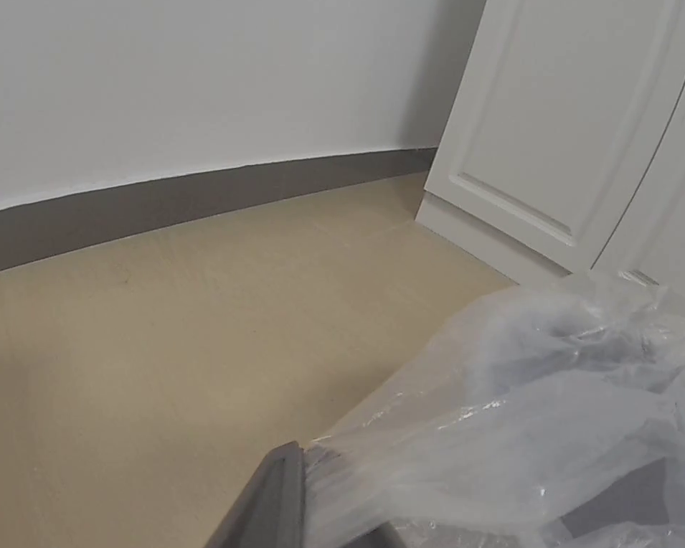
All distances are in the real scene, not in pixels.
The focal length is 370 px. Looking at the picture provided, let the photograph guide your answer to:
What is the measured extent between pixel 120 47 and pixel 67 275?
0.327 metres

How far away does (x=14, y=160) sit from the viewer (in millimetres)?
357

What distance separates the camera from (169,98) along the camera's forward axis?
48.7 cm

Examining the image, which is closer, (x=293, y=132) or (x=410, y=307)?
(x=410, y=307)

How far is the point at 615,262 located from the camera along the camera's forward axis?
2.051 ft

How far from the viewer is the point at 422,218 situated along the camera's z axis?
2.922 feet

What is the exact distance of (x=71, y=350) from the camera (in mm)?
358

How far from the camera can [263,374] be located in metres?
0.423

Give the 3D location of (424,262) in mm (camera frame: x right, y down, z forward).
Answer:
(167, -23, 750)

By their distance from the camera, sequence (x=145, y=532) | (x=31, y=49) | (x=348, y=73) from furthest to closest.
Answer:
(x=348, y=73), (x=31, y=49), (x=145, y=532)

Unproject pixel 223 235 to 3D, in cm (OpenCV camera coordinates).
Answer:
(-21.1, -6.8, 63.5)

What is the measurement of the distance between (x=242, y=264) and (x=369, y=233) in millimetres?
304

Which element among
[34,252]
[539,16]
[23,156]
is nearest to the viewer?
[23,156]

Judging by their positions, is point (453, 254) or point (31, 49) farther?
point (453, 254)

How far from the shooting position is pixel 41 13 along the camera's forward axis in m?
0.288

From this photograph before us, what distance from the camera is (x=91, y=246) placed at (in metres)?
0.507

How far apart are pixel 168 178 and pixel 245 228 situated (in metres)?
0.174

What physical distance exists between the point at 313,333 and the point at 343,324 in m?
0.053

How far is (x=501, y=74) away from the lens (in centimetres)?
65.5

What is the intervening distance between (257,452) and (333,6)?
2.425ft

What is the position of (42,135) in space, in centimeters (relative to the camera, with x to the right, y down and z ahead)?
(-38.6, -18.1, 37.1)

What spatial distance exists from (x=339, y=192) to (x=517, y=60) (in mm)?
507

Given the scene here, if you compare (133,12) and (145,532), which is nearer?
(145,532)
